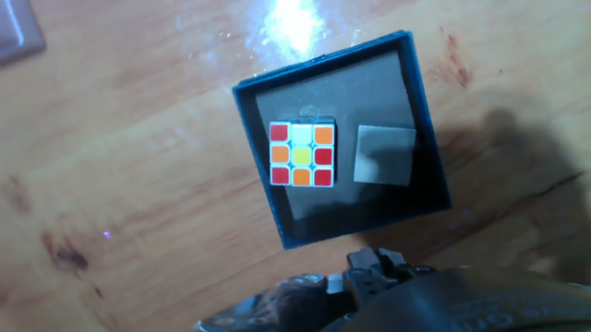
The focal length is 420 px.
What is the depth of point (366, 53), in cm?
36.6
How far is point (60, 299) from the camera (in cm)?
47.0
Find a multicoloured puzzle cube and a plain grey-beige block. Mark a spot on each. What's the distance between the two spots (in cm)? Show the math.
Multicoloured puzzle cube: at (302, 154), depth ≈ 35.6 cm
Plain grey-beige block: at (385, 154), depth ≈ 35.8 cm
Offset in the image plane ≈ 7.1 cm
Depth offset = 35.8 - 35.6 = 0.2 cm
Total distance = √(offset in the image plane² + depth offset²) = √(7.1² + 0.2²) = 7.1 cm
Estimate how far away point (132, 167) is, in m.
0.432
